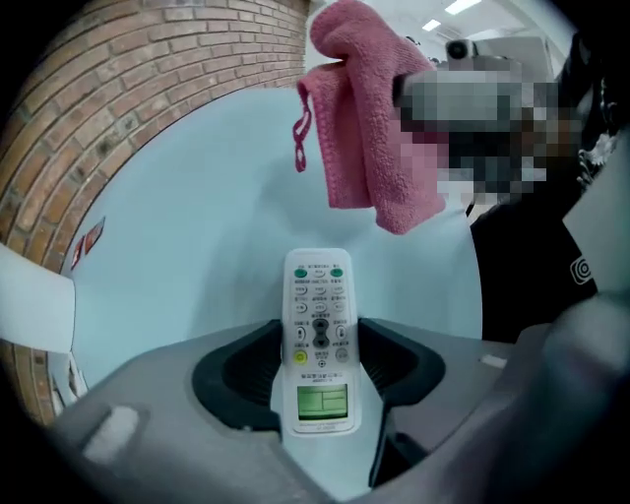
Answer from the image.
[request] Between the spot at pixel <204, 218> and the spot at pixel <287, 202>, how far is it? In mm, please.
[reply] ~92 millimetres
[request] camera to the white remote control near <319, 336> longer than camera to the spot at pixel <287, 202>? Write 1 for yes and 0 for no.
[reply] 0
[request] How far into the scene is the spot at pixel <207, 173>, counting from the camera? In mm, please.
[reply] ~163 millimetres
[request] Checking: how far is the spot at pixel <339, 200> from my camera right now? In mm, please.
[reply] ~84 millimetres
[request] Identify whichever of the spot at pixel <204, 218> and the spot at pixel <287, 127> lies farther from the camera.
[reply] the spot at pixel <287, 127>
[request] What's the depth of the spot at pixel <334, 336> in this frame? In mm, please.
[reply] ~80 millimetres
